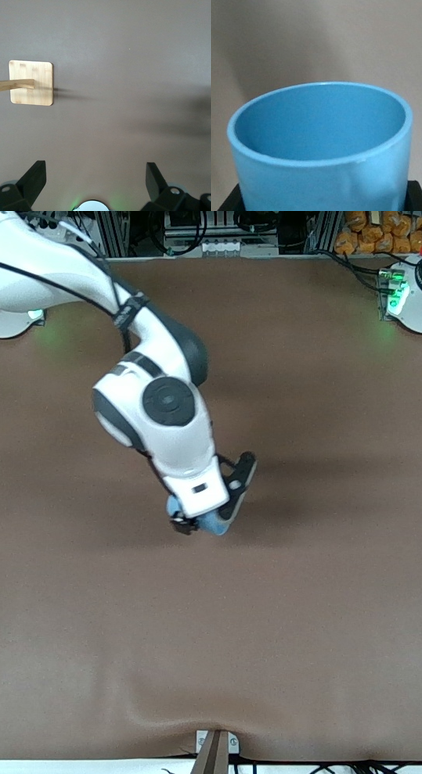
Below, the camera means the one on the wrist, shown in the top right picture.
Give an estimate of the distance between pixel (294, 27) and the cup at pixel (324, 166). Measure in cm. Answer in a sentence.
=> Measured point to point, pixel (294, 27) and the cup at pixel (324, 166) are 18.5 centimetres apart.
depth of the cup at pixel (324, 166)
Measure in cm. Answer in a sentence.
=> Measured from the camera, the cup at pixel (324, 166) is 11.1 centimetres away.
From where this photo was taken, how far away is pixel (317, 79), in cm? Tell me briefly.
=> The camera depth at pixel (317, 79) is 27.8 centimetres.
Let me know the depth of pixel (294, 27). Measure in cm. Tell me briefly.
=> The camera is separated from pixel (294, 27) by 27.1 centimetres.
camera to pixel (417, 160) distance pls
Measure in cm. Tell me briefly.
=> The camera sees pixel (417, 160) at a depth of 29.1 centimetres.
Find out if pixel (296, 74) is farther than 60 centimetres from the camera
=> no
